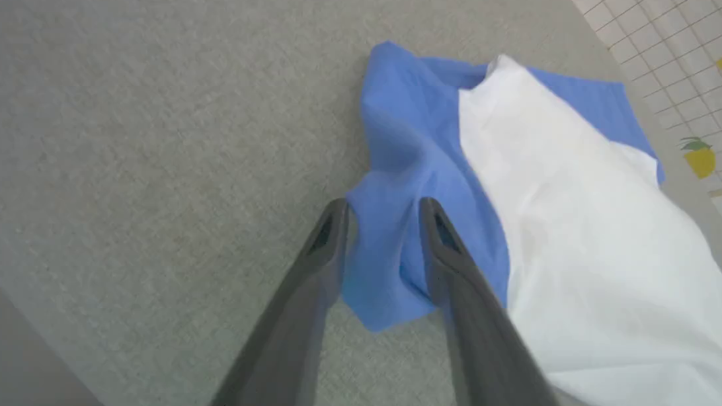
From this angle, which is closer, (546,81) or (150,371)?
(150,371)

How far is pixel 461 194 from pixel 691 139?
0.93 m

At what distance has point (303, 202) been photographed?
0.17 meters

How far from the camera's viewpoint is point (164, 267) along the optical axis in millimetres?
150

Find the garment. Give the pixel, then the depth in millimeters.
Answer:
(545, 223), 214 millimeters

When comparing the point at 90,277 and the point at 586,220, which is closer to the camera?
the point at 90,277

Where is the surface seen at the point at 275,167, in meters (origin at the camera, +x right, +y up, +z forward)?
(-0.045, 0.019, 0.174)

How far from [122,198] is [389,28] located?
194 millimetres

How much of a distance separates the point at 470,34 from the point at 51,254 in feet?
0.99

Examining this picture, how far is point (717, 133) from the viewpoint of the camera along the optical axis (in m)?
0.67

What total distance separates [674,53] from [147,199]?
3.228 feet

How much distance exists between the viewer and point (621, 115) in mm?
328

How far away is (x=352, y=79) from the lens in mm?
203

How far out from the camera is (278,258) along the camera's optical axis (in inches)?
6.49

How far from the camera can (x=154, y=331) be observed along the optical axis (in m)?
0.14

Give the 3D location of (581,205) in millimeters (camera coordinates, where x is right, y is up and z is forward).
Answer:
(158, -2, 227)

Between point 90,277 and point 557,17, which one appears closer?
point 90,277

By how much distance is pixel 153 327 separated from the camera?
5.69 inches
